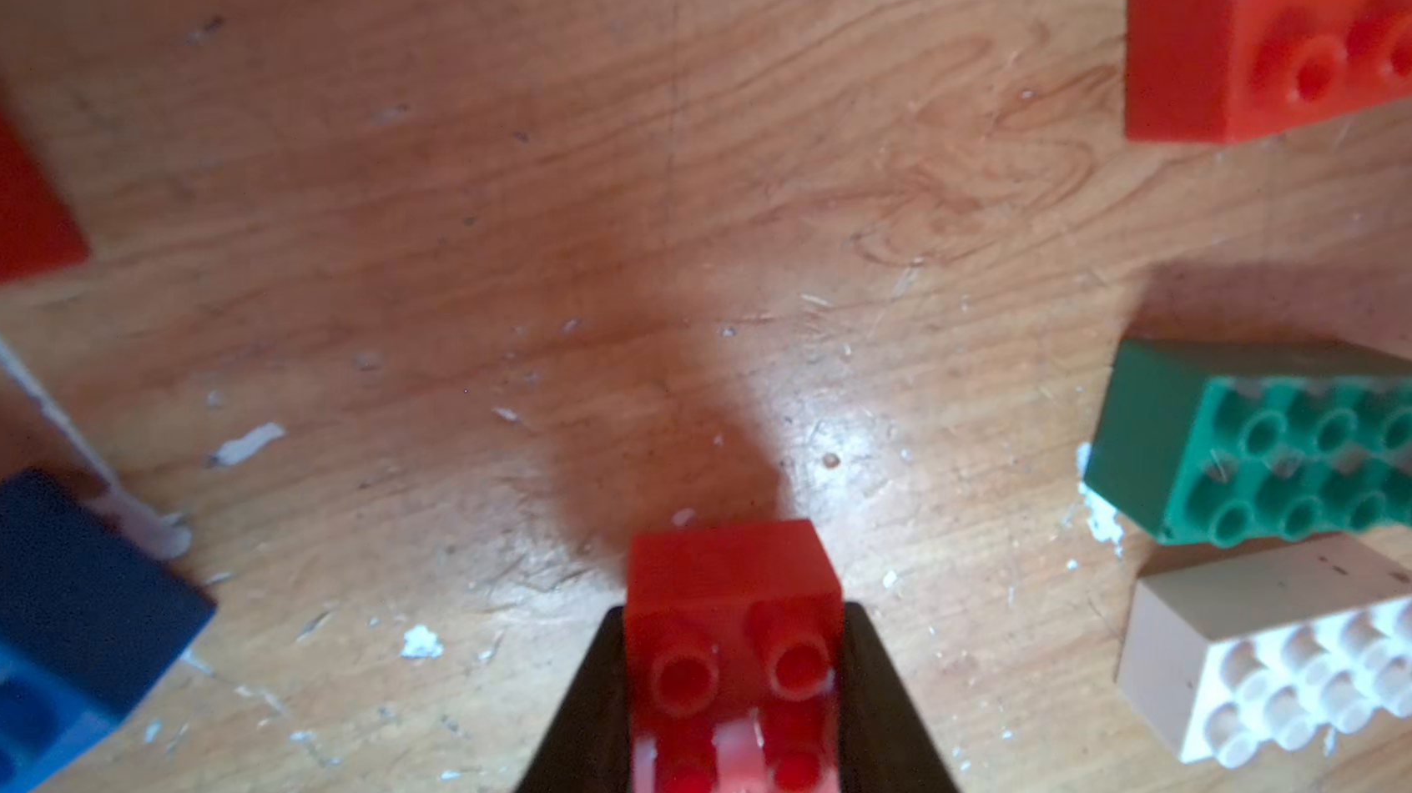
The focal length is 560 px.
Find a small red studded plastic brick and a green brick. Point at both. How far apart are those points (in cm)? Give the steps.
Small red studded plastic brick: pixel (733, 594), depth ≈ 8.1 cm
Green brick: pixel (1251, 439), depth ≈ 9.9 cm
Difference across the image ≈ 9.3 cm
Depth difference = 9.9 − 8.1 = 1.8 cm
Straight-line distance = √(difference across the image² + depth difference²) = √(9.3² + 1.8²) = 9.5 cm
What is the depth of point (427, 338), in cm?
8.4
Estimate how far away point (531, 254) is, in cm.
8.4
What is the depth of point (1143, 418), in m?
0.107
